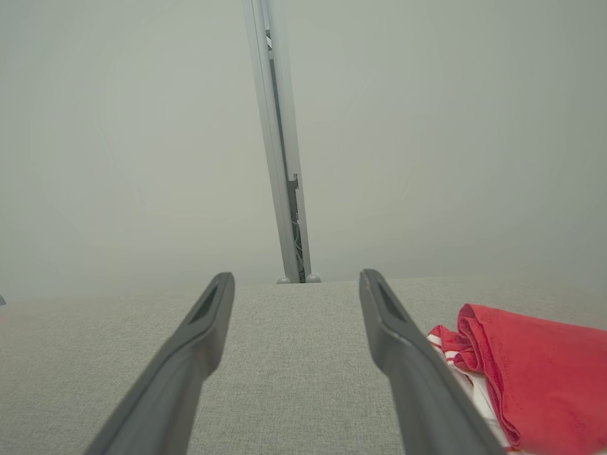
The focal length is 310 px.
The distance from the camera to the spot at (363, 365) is 11.8 inches.
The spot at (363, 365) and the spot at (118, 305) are 15.9 inches apart.
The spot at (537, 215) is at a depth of 26.3 inches.
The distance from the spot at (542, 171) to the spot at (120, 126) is 36.3 inches.
